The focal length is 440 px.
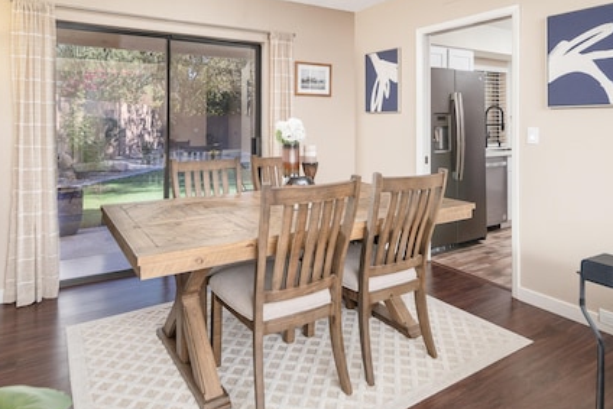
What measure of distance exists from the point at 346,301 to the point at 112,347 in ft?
4.99

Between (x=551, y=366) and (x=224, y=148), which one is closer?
(x=551, y=366)

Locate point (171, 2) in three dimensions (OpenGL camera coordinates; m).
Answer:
(-1.16, 1.74, -3.61)

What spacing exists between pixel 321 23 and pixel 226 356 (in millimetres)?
3430

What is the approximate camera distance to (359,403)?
2.10 meters

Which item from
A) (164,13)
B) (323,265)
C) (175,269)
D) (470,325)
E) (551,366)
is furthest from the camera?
(164,13)

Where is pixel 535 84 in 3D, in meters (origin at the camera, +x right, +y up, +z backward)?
(1.61, 0.85, -3.16)

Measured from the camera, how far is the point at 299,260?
6.97ft

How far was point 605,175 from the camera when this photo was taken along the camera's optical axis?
9.38 ft

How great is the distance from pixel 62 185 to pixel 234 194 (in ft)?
5.06

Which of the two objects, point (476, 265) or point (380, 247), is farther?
point (476, 265)

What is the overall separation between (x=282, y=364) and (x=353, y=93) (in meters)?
3.22

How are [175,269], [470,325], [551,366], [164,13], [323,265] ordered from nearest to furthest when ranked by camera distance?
[175,269], [323,265], [551,366], [470,325], [164,13]

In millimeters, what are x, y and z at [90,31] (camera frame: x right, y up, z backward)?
(-1764, 1414, -3401)

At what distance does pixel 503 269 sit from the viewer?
160 inches

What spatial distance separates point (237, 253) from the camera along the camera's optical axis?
6.01 ft

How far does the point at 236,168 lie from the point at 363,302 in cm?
153

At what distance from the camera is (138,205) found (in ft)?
8.44

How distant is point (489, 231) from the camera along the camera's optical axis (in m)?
5.40

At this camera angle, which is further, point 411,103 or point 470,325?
point 411,103

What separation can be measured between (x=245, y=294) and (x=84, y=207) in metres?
2.27

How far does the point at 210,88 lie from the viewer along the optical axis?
4012mm

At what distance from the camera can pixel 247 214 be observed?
2.37 m
